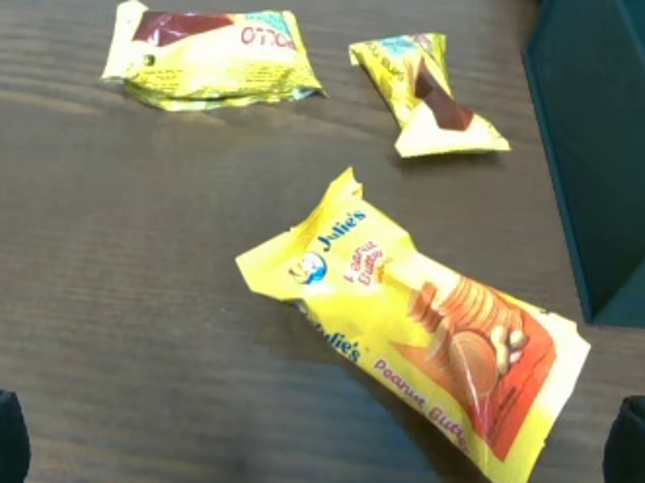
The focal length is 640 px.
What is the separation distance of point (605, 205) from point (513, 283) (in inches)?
1.89

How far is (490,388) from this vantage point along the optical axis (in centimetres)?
20.8

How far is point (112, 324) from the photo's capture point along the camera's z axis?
239 mm

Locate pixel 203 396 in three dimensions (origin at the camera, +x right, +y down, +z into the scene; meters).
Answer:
(-0.042, 0.054, 0.226)

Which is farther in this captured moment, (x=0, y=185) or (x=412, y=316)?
(x=0, y=185)

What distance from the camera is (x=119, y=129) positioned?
0.300 meters

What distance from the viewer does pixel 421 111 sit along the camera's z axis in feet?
0.925

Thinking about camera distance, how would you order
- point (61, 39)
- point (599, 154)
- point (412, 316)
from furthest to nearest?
point (61, 39) → point (599, 154) → point (412, 316)

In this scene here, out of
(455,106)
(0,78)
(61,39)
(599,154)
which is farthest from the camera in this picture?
(61,39)

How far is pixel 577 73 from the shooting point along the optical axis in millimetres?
292

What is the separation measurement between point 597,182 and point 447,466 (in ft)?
0.430

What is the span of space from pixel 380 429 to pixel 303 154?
0.135 m

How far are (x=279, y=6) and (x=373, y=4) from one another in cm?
5.8

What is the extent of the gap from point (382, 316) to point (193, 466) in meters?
0.080

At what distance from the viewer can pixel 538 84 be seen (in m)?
0.340

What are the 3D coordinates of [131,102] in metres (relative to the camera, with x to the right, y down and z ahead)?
(-0.096, -0.070, 0.313)

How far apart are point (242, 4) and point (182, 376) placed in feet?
0.787

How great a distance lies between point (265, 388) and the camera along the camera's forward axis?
22.9cm

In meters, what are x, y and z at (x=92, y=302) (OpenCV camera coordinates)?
(-0.089, 0.023, 0.243)

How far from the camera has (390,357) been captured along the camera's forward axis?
0.735 feet

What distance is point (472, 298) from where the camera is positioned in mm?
216

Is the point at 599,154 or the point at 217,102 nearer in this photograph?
the point at 599,154

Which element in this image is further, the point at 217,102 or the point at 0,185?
the point at 217,102
